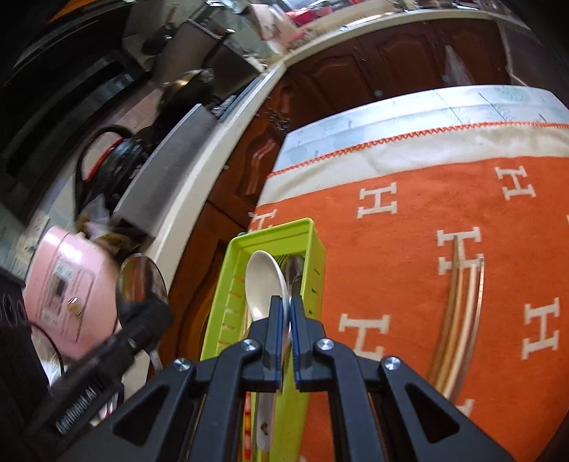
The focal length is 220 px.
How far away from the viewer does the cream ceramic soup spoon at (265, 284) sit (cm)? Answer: ~14.1 cm
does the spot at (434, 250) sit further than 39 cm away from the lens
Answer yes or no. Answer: No
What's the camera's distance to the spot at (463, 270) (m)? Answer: ~0.137 m
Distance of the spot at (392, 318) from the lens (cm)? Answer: ~16.0 cm
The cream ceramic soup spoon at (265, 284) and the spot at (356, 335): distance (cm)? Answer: ~9.6 cm
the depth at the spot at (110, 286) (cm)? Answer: ~29.1 cm
